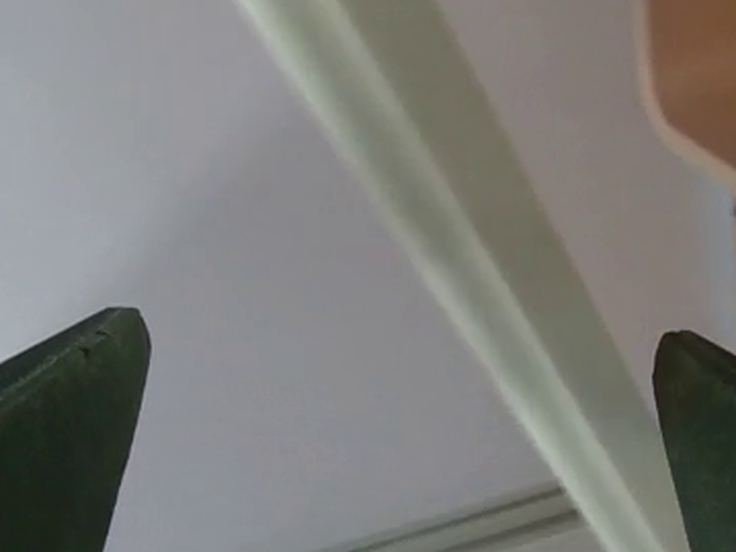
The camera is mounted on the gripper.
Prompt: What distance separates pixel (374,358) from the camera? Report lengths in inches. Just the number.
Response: 26.7

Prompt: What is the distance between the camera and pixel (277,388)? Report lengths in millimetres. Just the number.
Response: 674

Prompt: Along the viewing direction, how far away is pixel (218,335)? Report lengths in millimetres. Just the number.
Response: 650

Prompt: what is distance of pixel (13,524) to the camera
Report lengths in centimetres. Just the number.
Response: 10.3

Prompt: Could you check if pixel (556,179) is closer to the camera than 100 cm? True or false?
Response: True.

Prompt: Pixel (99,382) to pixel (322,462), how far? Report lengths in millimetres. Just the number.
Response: 591

